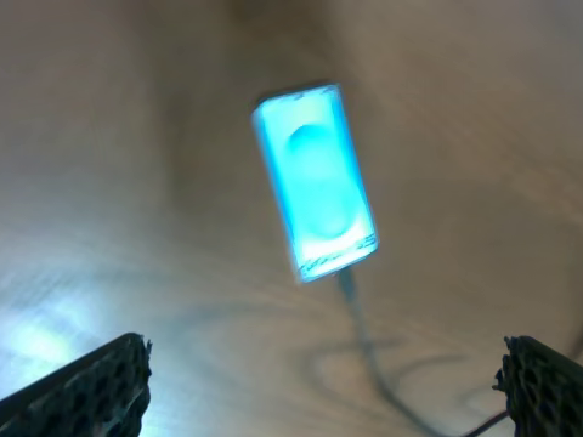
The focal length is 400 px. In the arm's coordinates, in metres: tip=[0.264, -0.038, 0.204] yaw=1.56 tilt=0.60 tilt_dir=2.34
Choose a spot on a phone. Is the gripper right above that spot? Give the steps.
Phone: pixel (301, 126)
Where the gripper would land: (196, 251)
Gap right in the picture ≈ 0.078 m
Gap up in the picture ≈ 0.095 m
Picture right, in the arm's axes = (cos(yaw), sin(yaw)) = (cos(1.56), sin(1.56)) = (0.011, 1.000)
Picture up, in the arm's axes = (-sin(yaw), cos(yaw)) = (-1.000, 0.011)
Move = gap right × picture right + gap up × picture up = 0.078 × (0.011, 1.000) + 0.095 × (-1.000, 0.011) = (-0.094, 0.079) m
New position = tip + move = (0.264, -0.038) + (-0.094, 0.079) = (0.170, 0.041) m
Length of the move = √((-0.094)² + 0.079²) = 0.123 m
Lined up (within 0.02 m)? 0.123 ≥ 0.02, so no
